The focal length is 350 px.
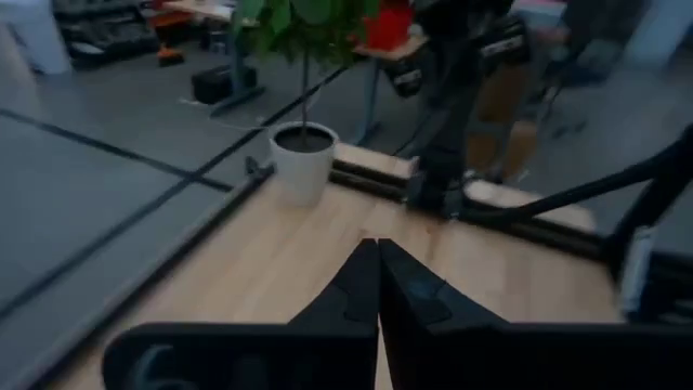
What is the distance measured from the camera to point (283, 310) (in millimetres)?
540

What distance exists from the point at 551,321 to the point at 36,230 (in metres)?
2.232

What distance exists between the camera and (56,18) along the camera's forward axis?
134.55 inches

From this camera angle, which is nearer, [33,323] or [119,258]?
[33,323]

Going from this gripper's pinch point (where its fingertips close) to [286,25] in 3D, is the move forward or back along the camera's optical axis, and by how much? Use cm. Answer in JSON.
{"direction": "forward", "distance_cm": 34.6}

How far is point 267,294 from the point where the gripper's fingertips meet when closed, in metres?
0.491

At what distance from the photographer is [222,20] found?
2.418 m

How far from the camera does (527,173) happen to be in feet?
9.185

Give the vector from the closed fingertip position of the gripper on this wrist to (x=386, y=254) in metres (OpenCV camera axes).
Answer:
(0.000, -0.004, -0.016)

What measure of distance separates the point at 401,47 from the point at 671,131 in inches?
139.34

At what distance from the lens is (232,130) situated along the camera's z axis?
2.744m

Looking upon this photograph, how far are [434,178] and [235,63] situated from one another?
2780 mm

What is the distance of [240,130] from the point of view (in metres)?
2.756

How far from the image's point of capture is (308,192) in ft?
2.324

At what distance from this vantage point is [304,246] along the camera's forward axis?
65.2cm

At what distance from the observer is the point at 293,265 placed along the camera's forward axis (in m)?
0.614

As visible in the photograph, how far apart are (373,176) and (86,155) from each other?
91.62 inches

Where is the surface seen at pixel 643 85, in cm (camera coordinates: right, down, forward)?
(422.3, -162.2, 496.8)

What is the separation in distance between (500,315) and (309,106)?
2816mm

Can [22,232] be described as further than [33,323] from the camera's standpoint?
Yes

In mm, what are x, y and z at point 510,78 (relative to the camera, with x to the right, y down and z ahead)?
(1026, -760, 2213)

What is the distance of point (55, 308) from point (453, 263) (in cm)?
160.8

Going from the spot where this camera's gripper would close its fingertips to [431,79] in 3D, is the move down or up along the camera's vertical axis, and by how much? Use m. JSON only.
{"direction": "up", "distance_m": 0.166}

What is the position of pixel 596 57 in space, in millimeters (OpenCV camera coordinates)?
(2755, -1564, 3865)

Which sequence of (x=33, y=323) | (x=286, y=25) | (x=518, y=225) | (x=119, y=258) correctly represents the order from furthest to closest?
(x=119, y=258) → (x=33, y=323) → (x=518, y=225) → (x=286, y=25)

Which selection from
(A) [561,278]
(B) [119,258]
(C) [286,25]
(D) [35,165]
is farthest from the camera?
(D) [35,165]

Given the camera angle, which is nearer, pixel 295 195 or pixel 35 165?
pixel 295 195
